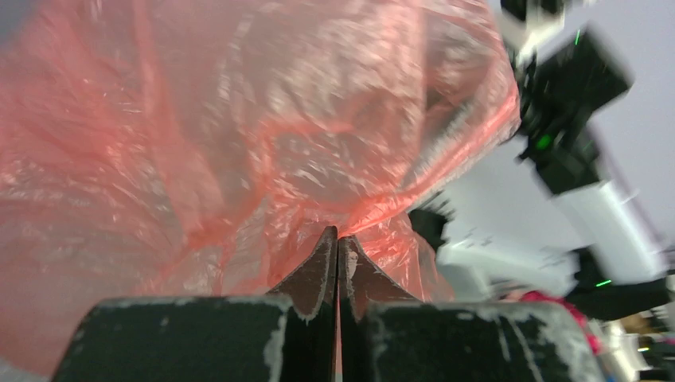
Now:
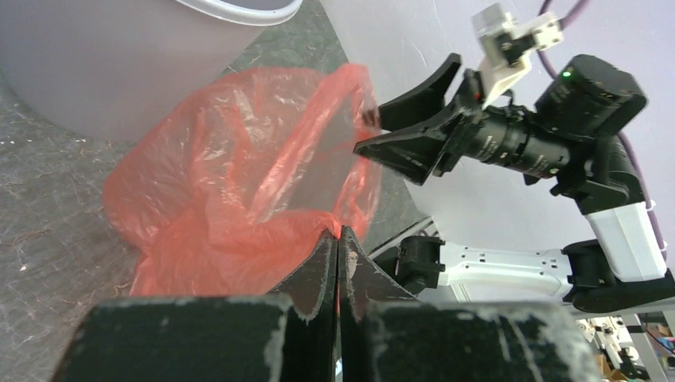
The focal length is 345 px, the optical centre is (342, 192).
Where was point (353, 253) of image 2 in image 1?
on the gripper
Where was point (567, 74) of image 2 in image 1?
moved
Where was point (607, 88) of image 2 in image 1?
moved
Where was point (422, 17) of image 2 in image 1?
out of view
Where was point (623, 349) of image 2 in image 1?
hidden
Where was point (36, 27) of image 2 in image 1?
out of view
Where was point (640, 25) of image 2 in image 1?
out of view
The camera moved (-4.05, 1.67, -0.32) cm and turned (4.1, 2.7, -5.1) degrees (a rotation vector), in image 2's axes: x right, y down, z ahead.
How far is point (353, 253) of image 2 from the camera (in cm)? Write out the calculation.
Same point in image 1: it moves with the camera, so can't triangulate
Depth ≈ 11.2 cm
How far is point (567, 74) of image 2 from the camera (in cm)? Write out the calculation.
Same point in image 1: it moved, so can't triangulate
Depth ≈ 29.0 cm
